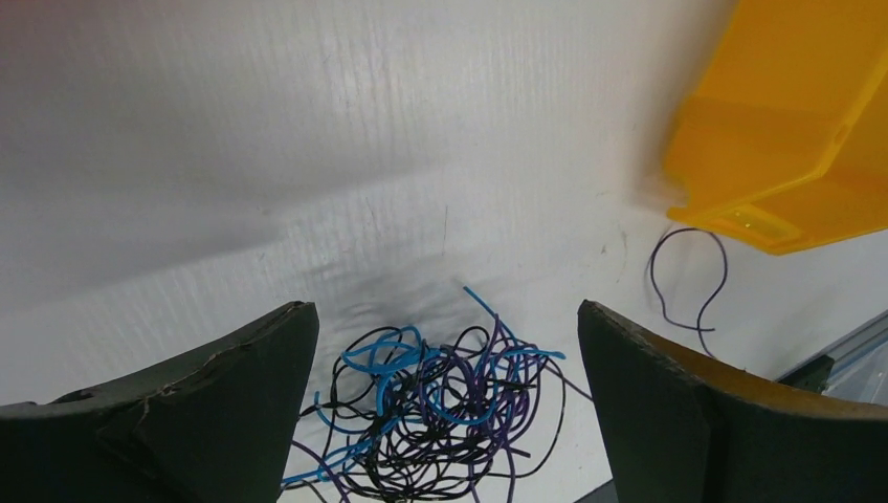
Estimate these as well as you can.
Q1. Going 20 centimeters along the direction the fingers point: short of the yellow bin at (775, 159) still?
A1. No.

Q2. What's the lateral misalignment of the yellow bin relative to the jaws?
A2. Right by 14.6 centimeters.

